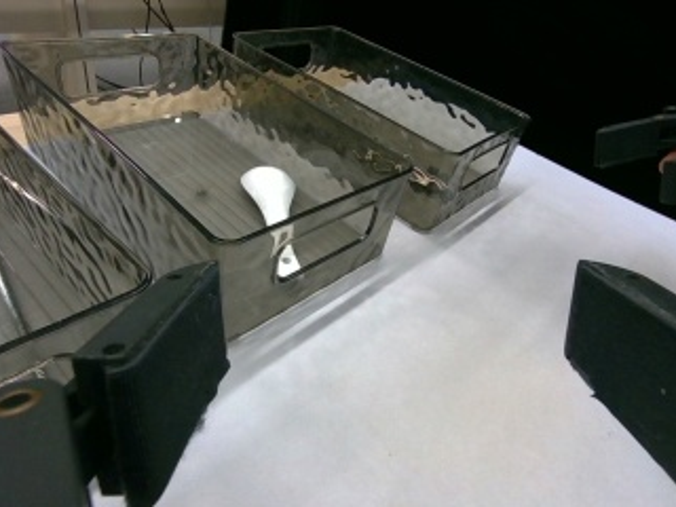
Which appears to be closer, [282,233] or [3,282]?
[282,233]

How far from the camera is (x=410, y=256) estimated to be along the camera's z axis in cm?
35.4

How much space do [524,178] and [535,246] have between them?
5.17 inches

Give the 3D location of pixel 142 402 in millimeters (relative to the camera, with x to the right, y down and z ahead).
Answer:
(-28, 21, 67)

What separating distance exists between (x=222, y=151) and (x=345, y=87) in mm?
212

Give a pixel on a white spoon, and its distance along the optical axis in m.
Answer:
[273,199], 0.347 m

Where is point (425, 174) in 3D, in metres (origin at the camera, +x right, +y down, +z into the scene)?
(0.069, -0.062, 0.354)

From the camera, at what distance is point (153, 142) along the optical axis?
404 millimetres

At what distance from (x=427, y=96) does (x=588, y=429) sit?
1.189 ft

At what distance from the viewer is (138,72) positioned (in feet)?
1.324

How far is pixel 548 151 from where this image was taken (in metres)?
0.748

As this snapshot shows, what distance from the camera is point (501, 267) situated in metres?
0.365

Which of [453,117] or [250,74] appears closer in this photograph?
[250,74]

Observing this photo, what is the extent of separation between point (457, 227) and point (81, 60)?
0.332 metres

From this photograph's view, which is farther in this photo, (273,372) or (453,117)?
(453,117)

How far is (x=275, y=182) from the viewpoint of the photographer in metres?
0.359

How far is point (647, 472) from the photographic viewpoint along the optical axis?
244 mm

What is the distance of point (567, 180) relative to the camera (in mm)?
516
